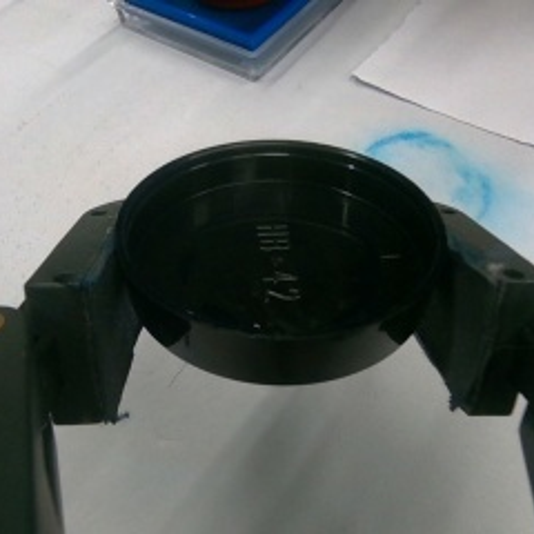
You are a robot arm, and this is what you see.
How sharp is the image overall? Somewhat soft and grainy.
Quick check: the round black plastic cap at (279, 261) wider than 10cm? no
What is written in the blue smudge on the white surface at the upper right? Nothing; it's just a curved blue mark.
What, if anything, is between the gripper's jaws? A round, shallow black plastic piece is held between the jaws.
